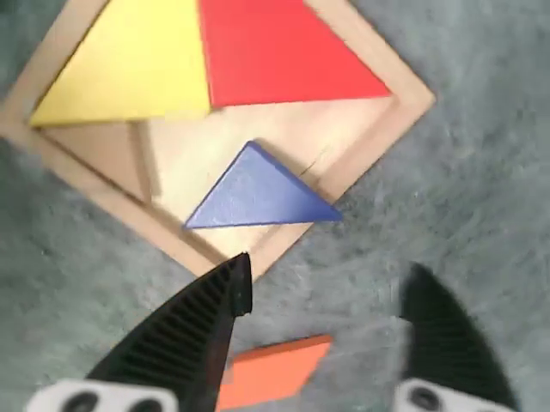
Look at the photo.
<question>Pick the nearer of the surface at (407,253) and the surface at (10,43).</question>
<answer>The surface at (10,43)</answer>
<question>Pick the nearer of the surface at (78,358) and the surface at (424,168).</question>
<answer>The surface at (424,168)</answer>
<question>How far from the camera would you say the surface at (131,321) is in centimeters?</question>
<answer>19.1 cm</answer>
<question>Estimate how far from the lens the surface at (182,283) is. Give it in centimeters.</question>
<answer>18.6 cm</answer>
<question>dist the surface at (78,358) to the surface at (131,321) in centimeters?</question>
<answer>3.6 cm</answer>
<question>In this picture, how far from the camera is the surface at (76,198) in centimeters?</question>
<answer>16.8 cm</answer>
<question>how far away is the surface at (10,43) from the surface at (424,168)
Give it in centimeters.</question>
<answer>17.3 cm</answer>
